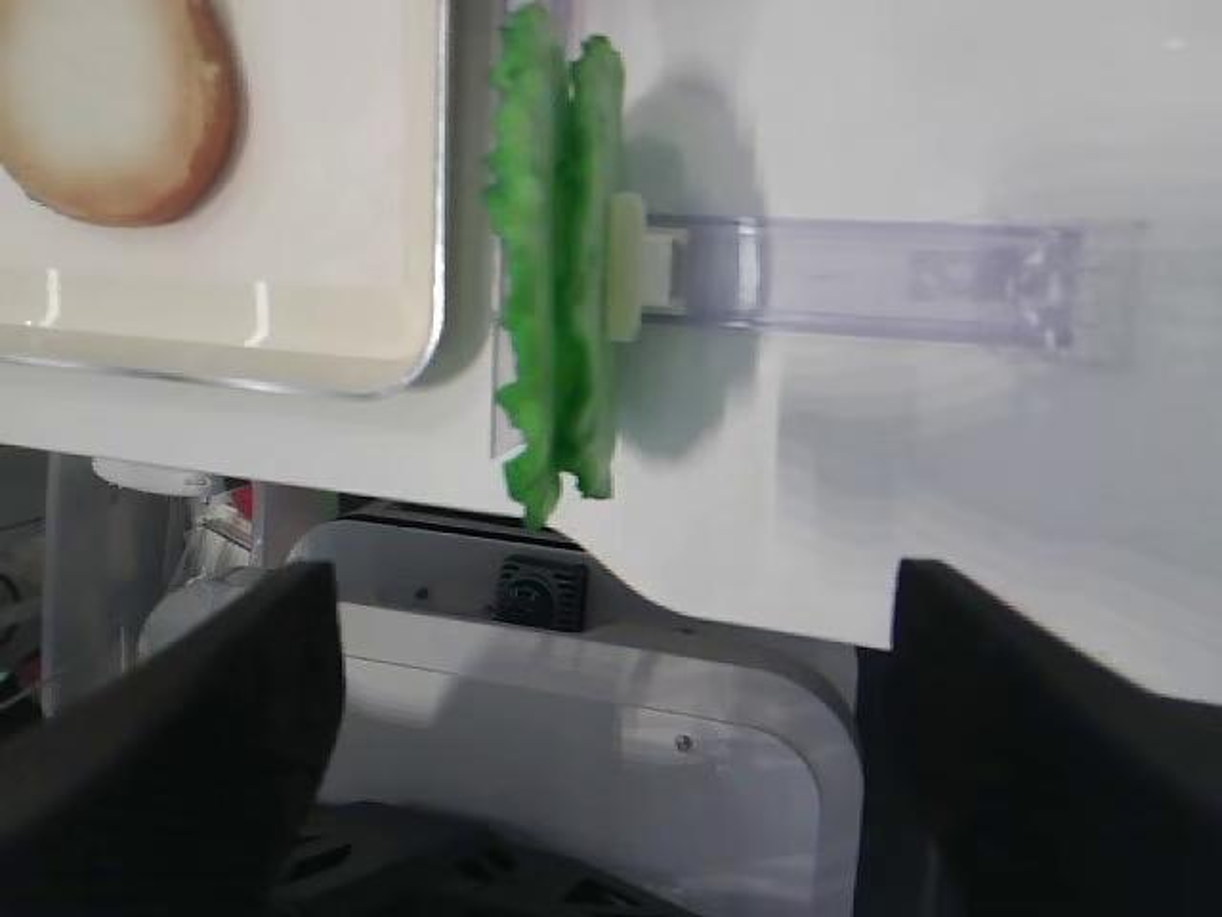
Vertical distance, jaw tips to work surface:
180 mm
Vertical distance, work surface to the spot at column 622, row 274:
64 mm
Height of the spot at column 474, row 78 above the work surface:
0 mm
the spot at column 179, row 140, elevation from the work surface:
18 mm
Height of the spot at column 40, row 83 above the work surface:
20 mm
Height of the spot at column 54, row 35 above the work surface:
19 mm
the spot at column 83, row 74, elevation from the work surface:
19 mm
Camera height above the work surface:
293 mm
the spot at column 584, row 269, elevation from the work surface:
99 mm
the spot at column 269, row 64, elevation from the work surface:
0 mm
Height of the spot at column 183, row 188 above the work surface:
16 mm
